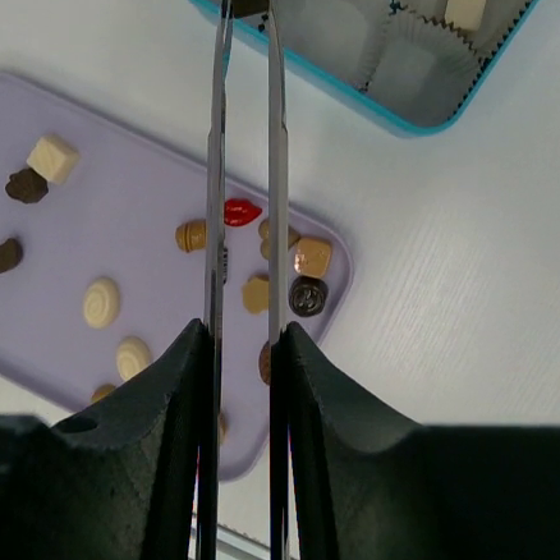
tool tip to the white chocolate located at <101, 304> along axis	5.2 in
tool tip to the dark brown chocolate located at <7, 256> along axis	6.3 in
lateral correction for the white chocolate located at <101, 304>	left
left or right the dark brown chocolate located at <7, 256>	left
